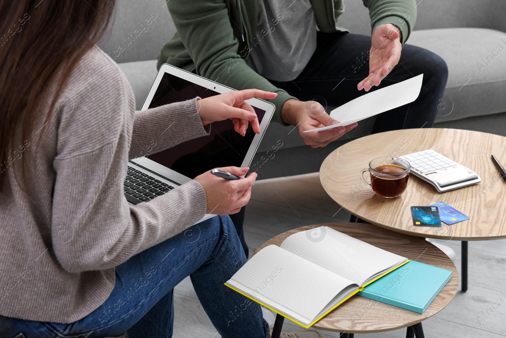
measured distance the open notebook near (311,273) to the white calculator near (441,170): 384 millimeters
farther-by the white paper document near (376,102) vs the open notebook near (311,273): 156 millimeters
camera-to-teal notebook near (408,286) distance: 948 millimeters
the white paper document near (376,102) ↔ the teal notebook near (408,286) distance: 332 millimeters
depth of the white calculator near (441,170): 1187 millimeters
